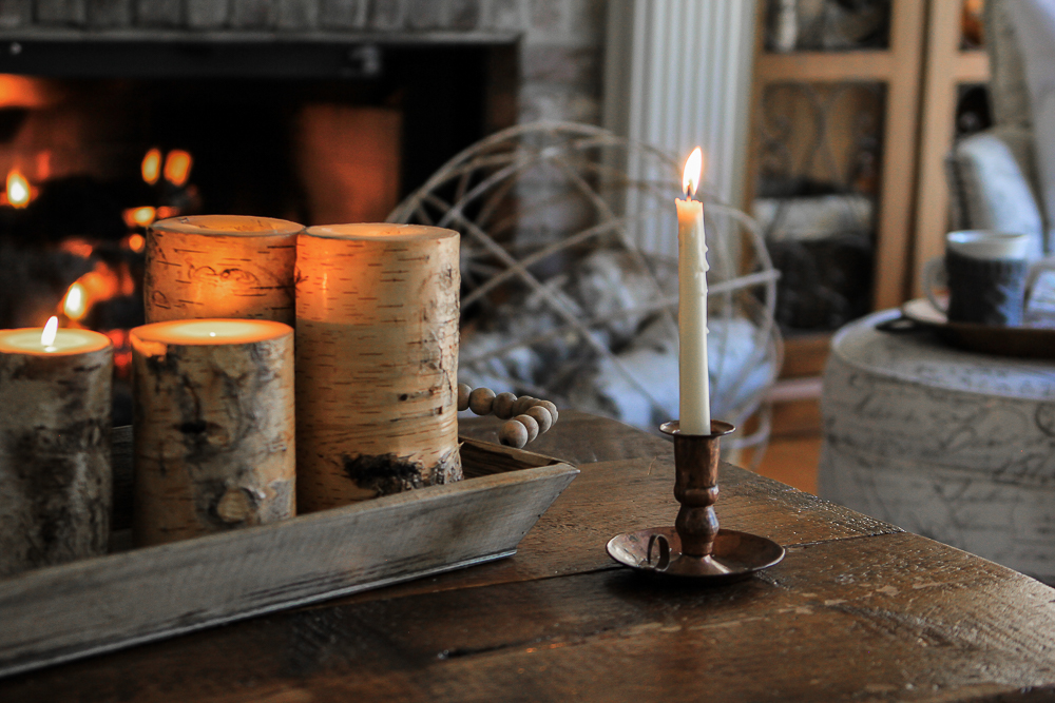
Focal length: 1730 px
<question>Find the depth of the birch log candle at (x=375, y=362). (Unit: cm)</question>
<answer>108.9 cm.</answer>
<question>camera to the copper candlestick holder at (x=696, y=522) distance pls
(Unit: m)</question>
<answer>That's 1.119 m.</answer>
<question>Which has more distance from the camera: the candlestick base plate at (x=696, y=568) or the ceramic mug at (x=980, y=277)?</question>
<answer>Probably the ceramic mug.</answer>
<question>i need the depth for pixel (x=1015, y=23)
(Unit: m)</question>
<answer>It's roughly 2.786 m from the lens.</answer>
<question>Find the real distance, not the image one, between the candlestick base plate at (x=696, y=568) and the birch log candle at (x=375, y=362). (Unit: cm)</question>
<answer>Close to 24.7 cm.</answer>
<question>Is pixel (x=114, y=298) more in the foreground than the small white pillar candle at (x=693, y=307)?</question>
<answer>no</answer>
